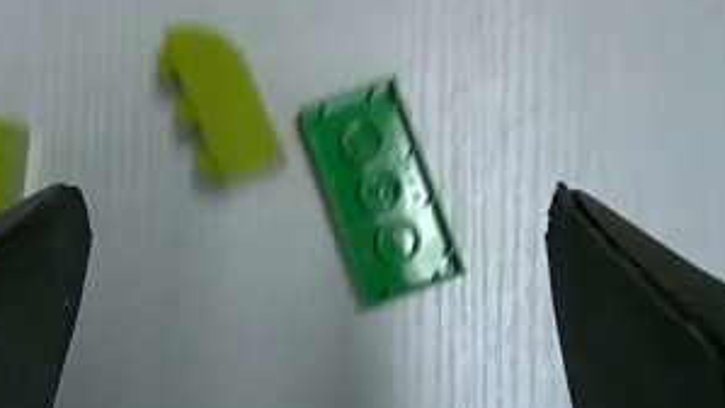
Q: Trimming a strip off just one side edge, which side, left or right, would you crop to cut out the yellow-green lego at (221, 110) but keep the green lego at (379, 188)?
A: left
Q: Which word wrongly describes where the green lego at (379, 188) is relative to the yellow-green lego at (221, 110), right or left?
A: left
